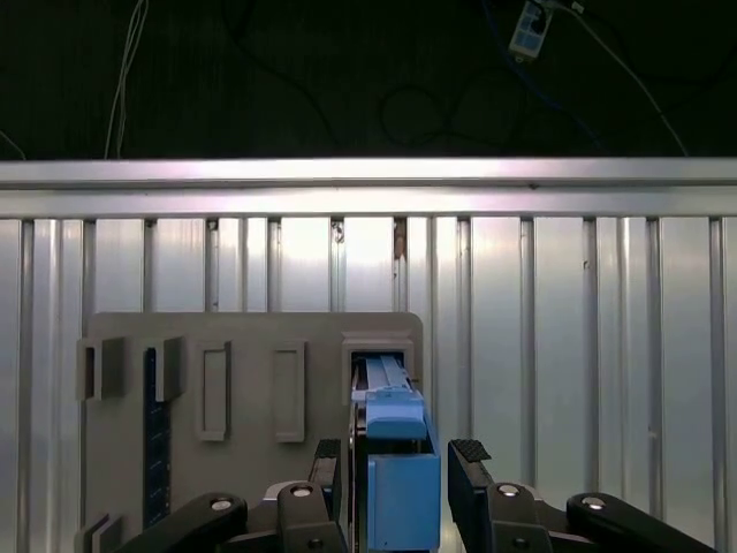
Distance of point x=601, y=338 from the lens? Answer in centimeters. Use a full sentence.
The distance from the camera to point x=601, y=338 is 28.6 cm.
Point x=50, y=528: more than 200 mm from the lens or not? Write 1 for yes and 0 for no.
1
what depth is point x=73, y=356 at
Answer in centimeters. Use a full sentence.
From the lens, point x=73, y=356 is about 28.8 cm away.
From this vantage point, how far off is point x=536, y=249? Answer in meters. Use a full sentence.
The distance from the camera to point x=536, y=249 is 0.288 m.
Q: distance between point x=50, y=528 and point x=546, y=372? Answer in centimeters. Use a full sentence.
The distance separating point x=50, y=528 and point x=546, y=372 is roughly 32.8 cm.
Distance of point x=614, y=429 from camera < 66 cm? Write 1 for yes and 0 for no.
1
